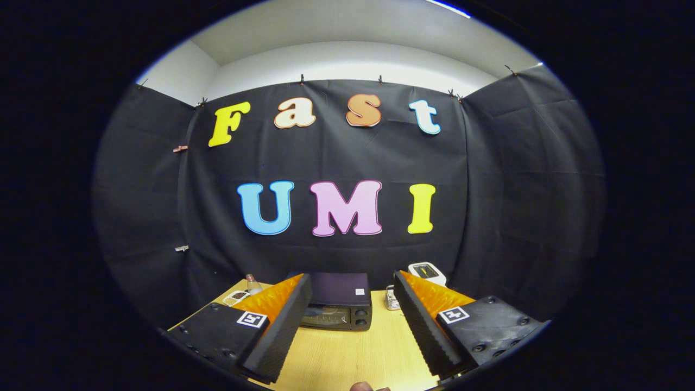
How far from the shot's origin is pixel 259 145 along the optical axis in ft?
2.700

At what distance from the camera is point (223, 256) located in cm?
83.5

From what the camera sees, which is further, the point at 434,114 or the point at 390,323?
the point at 434,114

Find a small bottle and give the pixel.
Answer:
(252, 283)

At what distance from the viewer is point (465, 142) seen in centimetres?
90.1

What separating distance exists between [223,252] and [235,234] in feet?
0.681

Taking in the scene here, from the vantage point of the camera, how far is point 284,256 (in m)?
0.864

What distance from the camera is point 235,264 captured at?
850mm

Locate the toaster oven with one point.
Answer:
[337,308]

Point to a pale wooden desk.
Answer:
(347, 353)

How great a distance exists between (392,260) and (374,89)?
1165 mm

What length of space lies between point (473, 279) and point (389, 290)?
2.148ft

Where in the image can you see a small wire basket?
(391, 298)

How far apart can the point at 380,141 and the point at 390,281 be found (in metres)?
0.904

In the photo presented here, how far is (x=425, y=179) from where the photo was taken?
35.18 inches

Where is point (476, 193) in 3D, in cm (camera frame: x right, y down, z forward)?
(78.1, -3.3, 89.3)

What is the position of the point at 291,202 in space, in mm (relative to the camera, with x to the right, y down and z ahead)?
(-309, 24, 855)

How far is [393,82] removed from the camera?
89.7cm

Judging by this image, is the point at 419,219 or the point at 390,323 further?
the point at 419,219

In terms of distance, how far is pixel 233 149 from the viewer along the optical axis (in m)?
0.814
